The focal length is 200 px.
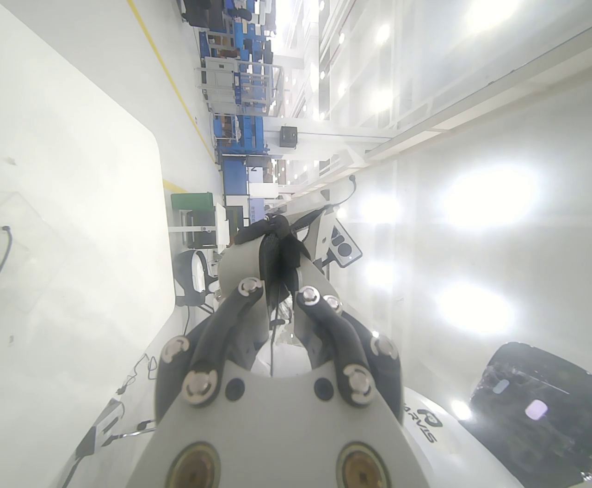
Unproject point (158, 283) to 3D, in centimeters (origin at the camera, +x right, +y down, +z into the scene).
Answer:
(-39.2, 12.8, 64.3)

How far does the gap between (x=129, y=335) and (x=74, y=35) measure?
70.19 inches

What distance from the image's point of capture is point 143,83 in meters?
1.936

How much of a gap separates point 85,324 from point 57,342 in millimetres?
55

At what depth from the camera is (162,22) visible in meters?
2.430

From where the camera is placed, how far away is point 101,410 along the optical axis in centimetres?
38.3

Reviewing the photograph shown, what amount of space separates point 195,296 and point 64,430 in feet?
7.267

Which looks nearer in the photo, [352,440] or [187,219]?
[352,440]

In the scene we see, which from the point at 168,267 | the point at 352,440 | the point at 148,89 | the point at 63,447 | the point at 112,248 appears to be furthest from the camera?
the point at 148,89

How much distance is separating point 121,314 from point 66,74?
0.448m

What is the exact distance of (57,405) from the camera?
0.295 metres

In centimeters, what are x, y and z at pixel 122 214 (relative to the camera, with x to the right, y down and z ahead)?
(-37.1, -6.4, 47.3)

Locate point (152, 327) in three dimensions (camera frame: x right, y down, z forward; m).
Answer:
(-0.378, 0.243, 0.590)

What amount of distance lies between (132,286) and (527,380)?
85.0 cm

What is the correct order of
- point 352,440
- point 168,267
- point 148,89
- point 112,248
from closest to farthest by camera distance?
point 352,440
point 112,248
point 168,267
point 148,89

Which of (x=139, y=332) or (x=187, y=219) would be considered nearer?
(x=139, y=332)

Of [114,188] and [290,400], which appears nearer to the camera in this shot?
[290,400]

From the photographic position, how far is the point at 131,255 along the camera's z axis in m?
0.503

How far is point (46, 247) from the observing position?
0.947 ft

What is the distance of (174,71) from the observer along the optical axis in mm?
2763

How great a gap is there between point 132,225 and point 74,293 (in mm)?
221

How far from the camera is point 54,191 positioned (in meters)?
0.304

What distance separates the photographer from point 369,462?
0.164 ft
